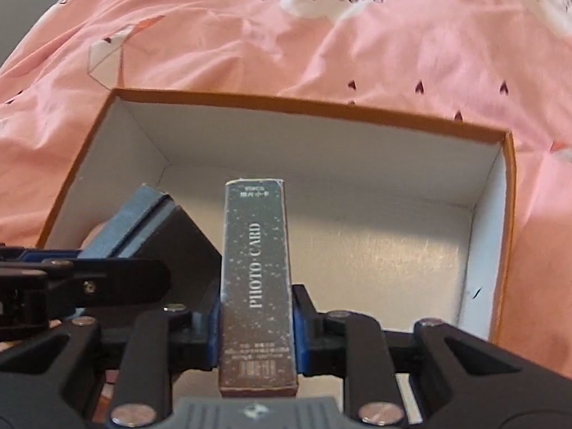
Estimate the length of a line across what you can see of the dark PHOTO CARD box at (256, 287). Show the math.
Real span ~ 2.0 cm
Endpoints: (221, 287), (291, 287)
Span in the image = 291 - 221 = 70 px
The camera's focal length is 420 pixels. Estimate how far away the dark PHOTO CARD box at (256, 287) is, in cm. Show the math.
Depth = focal length * real span / span in the image = 420 * 2.0 / 70 = 12.0 cm
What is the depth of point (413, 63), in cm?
43.1
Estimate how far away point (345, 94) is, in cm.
43.0
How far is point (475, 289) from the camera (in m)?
0.251
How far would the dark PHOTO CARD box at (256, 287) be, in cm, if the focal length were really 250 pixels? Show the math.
Depth = focal length * real span / span in the image = 250 * 2.0 / 70 = 7.1 cm
